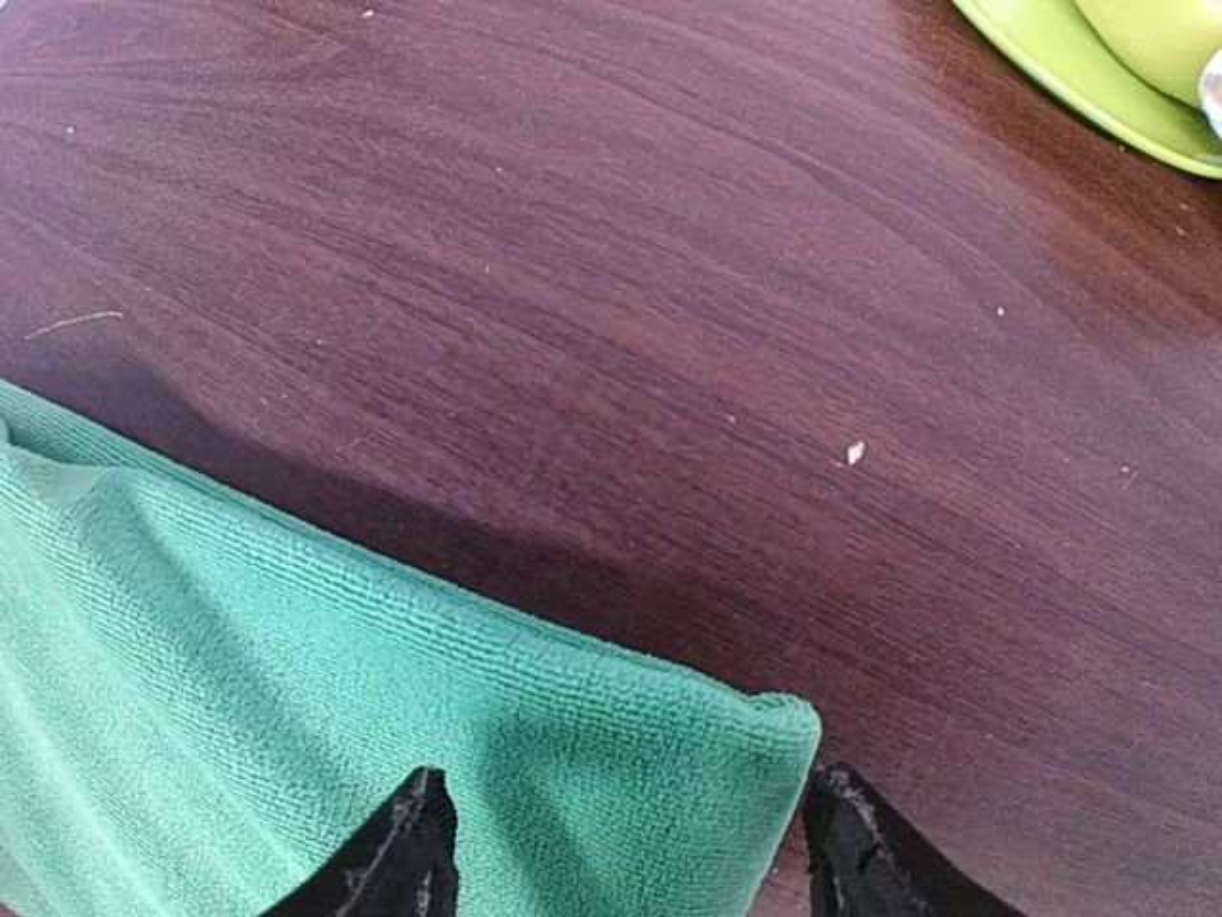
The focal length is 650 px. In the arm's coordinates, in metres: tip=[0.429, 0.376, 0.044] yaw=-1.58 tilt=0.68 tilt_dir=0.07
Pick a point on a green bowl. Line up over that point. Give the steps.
Green bowl: pixel (1045, 37)
Spot straight below the gripper: (631, 801)
Gap right in the picture ≈ 0.136 m
Gap up in the picture ≈ 0.193 m
Picture right, in the arm's axes = (cos(yaw), sin(yaw)) = (cos(-1.58), sin(-1.58)) = (-0.009, -1.000)
Picture up, in the arm's axes = (-sin(yaw), cos(yaw)) = (1.000, -0.009)
Move = gap right * picture right + gap up * picture up = 0.136 * (-0.009, -1.000) + 0.193 * (1.000, -0.009) = (0.192, -0.138) m
Goal = tip + move = (0.429, 0.376) + (0.192, -0.138) = (0.621, 0.238) m
Distance to move = sqrt(0.192^2 + (-0.138)^2) = 0.236 m
Lined up before moving (within 0.02 m)? 0.236 >= 0.02, so no
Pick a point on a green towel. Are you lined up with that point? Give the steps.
Green towel: pixel (226, 677)
Spot straight below the gripper: (631, 801)
Gap right in the picture ≈ -0.077 m
Gap up in the picture ≈ 0.015 m
Picture right, in the arm's axes = (cos(yaw), sin(yaw)) = (cos(-1.58), sin(-1.58)) = (-0.009, -1.000)
Picture up, in the arm's axes = (-sin(yaw), cos(yaw)) = (1.000, -0.009)
Move = gap right * picture right + gap up * picture up = -0.077 * (-0.009, -1.000) + 0.015 * (1.000, -0.009) = (0.016, 0.077) m
Goal = tip + move = (0.429, 0.376) + (0.016, 0.077) = (0.445, 0.453) m
Distance to move = sqrt(0.016^2 + 0.077^2) = 0.079 m
Lined up (within 0.02 m)? 0.079 >= 0.02, so no
